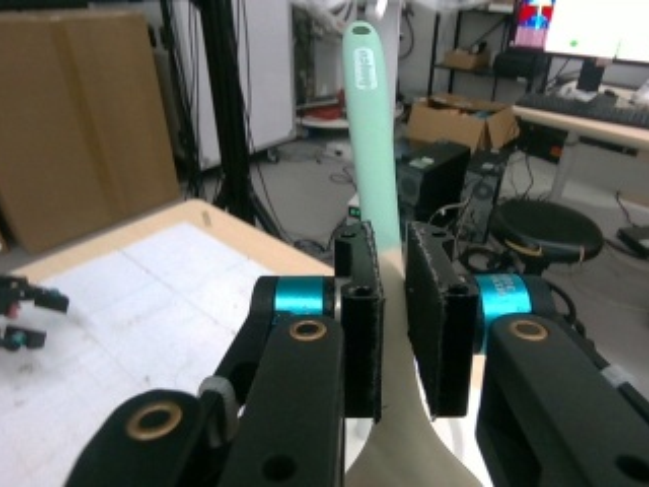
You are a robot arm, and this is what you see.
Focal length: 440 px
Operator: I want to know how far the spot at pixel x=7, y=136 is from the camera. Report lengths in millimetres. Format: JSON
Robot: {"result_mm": 1722}
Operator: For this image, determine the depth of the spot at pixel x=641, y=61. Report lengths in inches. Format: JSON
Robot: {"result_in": 53.6}
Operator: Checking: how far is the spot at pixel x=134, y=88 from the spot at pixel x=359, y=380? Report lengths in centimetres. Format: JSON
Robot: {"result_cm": 220.2}
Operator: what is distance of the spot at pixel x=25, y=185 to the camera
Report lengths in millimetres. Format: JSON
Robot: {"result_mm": 1828}
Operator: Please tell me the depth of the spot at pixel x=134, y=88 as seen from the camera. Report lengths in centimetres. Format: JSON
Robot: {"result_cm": 198.3}
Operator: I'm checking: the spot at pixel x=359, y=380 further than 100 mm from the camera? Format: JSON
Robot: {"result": false}
